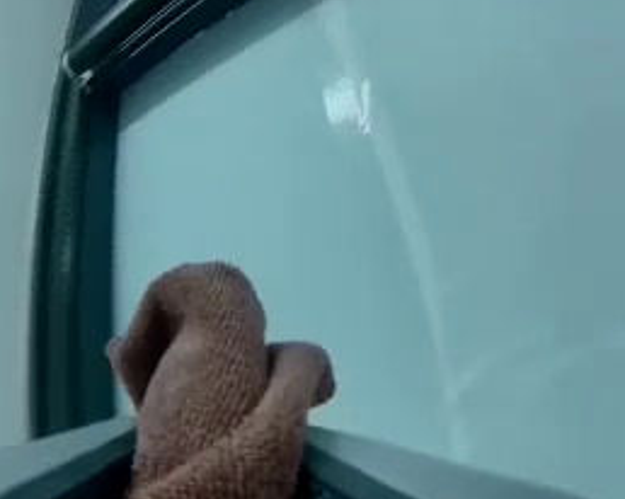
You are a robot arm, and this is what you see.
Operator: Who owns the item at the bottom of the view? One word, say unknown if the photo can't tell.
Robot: Unknown
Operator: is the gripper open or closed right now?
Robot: I can't tell, because the gripper's fingers aren't visible in this photo.
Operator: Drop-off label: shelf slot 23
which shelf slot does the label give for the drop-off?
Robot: The label gives shelf slot 23.
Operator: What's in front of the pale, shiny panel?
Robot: A bunched-up brown cloth is in front of the panel.
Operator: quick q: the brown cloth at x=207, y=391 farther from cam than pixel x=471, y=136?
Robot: Nope.
